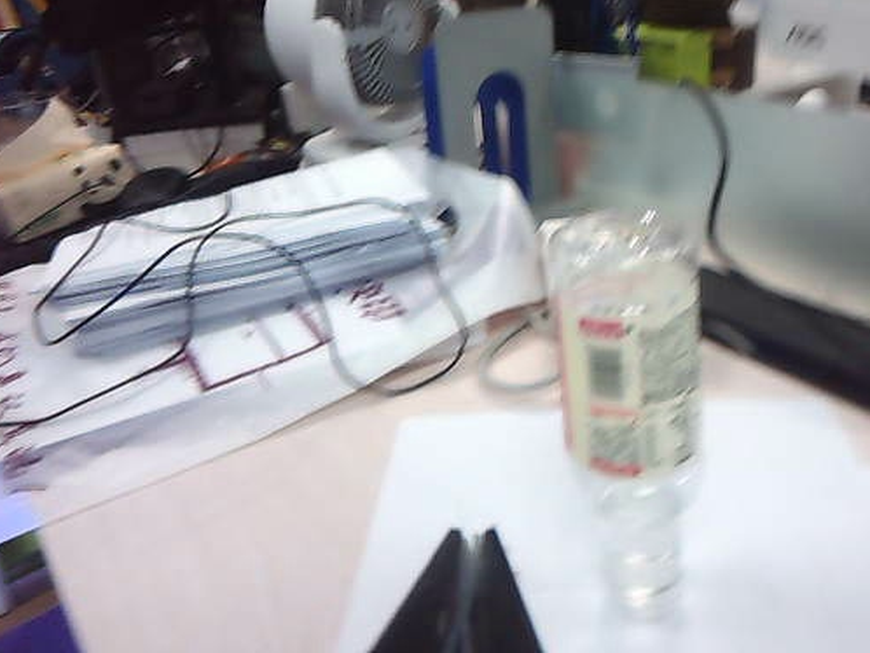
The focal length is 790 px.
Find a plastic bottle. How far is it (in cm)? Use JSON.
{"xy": [622, 269], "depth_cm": 32.4}
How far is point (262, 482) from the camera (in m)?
0.514
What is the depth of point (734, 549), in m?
0.435
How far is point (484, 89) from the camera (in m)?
0.861
